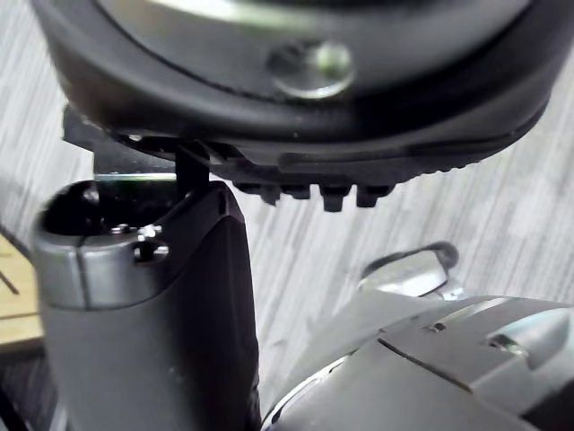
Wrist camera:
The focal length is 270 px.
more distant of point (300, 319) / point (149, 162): point (300, 319)
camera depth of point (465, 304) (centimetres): 12.2
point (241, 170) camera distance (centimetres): 7.5
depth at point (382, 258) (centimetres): 56.6
